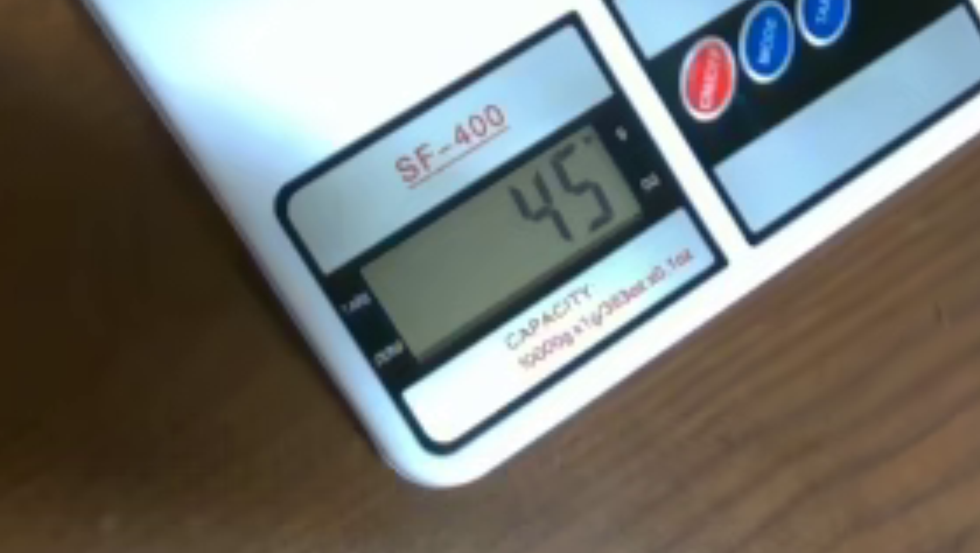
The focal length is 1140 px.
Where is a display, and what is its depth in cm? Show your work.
Position in the image: (523, 229)
Edge pixels: (390, 314), (617, 169)
Apparent size = sqrt((617 - 390)**2 + (314 - 169)**2) = 269 px
Physical size ~ 5.1 cm
Distance = focal length * physical size / apparent size = 1140 * 5.1 / 269 = 21.6 cm
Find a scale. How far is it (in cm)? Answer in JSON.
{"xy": [540, 96], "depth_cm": 20.7}
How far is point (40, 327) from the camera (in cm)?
20.8
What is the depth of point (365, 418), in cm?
19.8
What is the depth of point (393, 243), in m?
0.200
